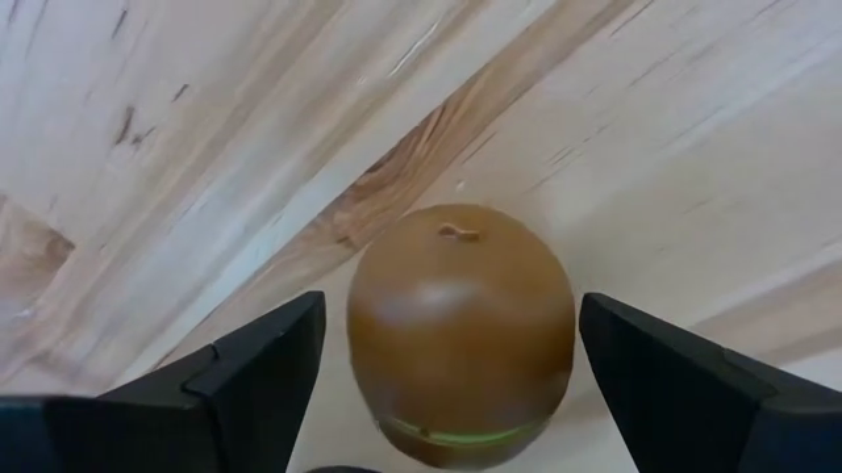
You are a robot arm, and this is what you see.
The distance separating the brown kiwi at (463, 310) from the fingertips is 0.023 m.
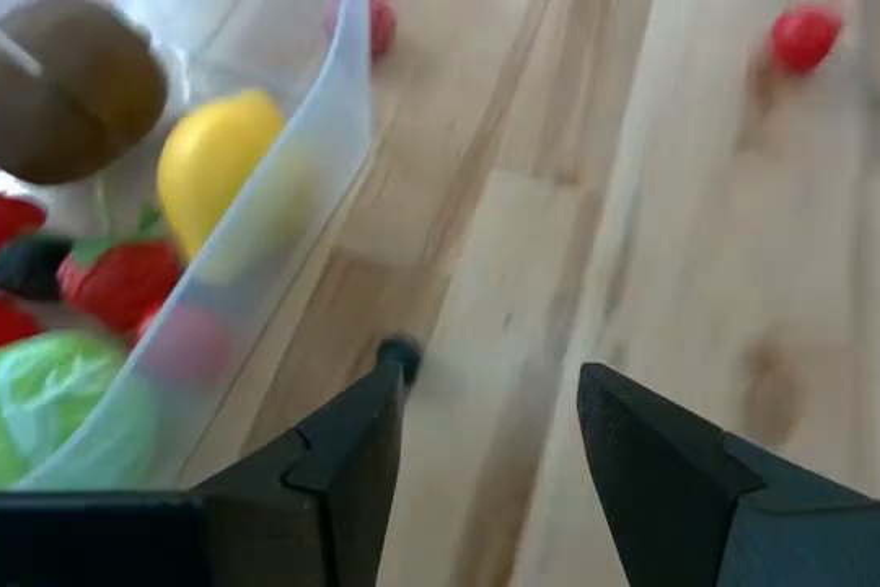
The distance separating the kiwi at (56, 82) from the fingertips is 0.162 m.
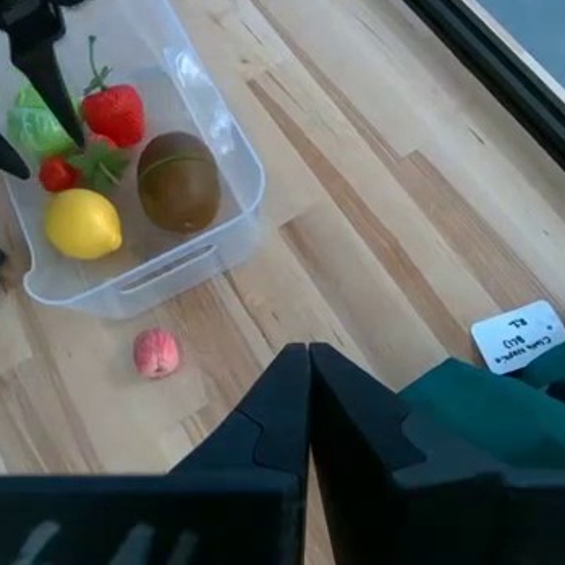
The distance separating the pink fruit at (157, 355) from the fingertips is 0.231 m.
